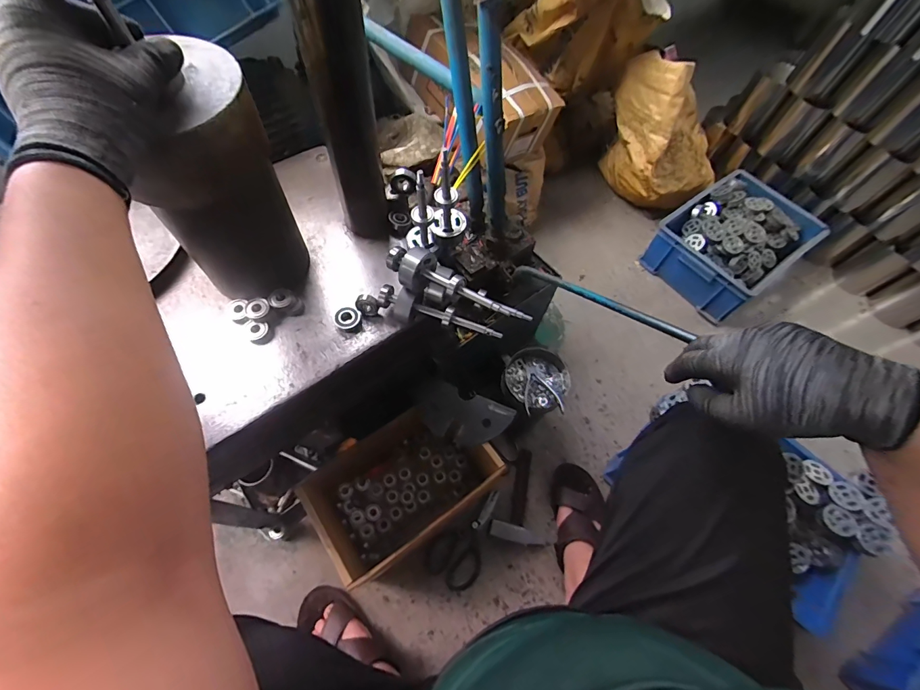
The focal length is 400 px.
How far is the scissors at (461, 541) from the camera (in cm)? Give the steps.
Edge pixels: (425, 562), (498, 501)
Actual span parallel to the image plane ~ 19.4 cm
Span in the image = sqrt((498 - 425)**2 + (562 - 501)**2) = 95 px
Depth = focal length * actual span / span in the image = 400 * 19.4 / 95 = 81.7 cm
